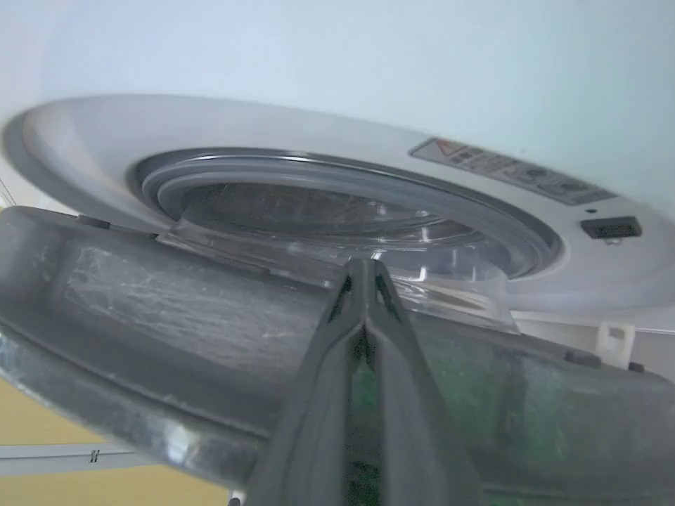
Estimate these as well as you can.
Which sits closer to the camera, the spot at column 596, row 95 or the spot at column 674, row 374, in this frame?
The spot at column 596, row 95
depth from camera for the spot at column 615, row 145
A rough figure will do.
8 centimeters
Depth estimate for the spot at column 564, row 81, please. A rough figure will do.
7 centimeters
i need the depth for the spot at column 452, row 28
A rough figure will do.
7 centimeters
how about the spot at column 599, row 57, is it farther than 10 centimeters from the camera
No
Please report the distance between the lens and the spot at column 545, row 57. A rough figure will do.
7 centimeters
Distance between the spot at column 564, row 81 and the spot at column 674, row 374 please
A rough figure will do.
61 centimeters
